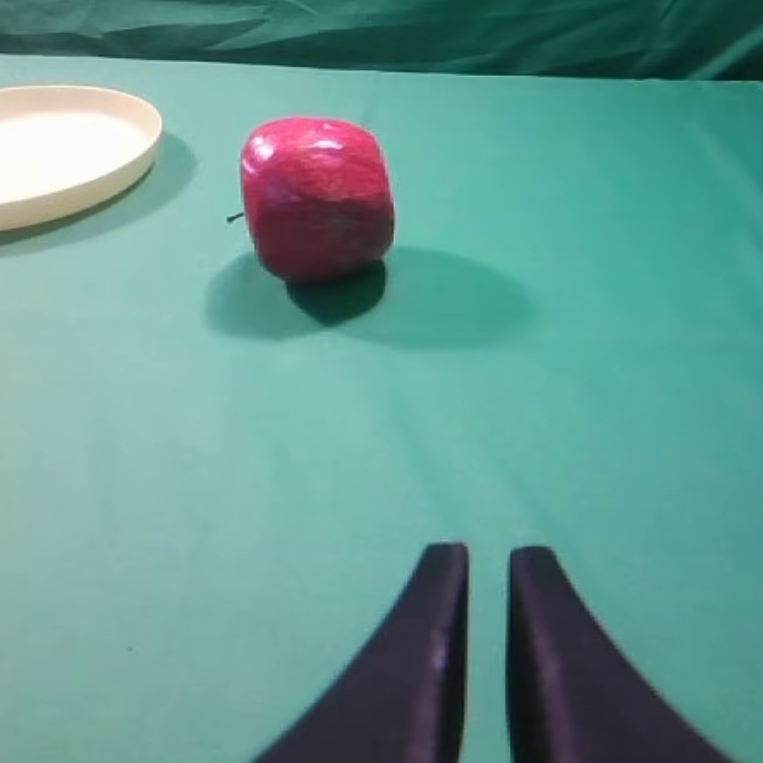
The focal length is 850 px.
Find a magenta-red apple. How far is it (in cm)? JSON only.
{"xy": [317, 188], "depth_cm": 37.8}
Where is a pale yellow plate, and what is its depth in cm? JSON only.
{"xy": [26, 157], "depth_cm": 53.7}
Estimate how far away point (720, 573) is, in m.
0.289
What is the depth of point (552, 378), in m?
0.372
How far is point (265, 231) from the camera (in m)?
0.388
